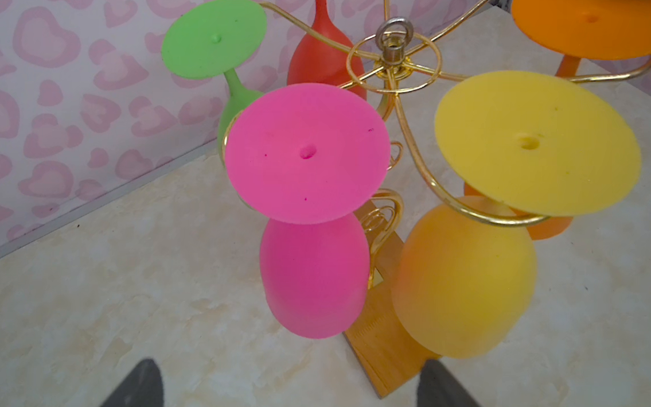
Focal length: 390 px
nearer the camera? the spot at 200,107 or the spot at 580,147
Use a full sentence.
Between the spot at 200,107 and the spot at 580,147, the lens is nearest to the spot at 580,147.
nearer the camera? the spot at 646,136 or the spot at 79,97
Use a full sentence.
Between the spot at 646,136 and the spot at 79,97, the lens is nearest to the spot at 79,97.
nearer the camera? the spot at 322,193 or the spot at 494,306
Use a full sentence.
Between the spot at 322,193 and the spot at 494,306, the lens is nearest to the spot at 322,193.
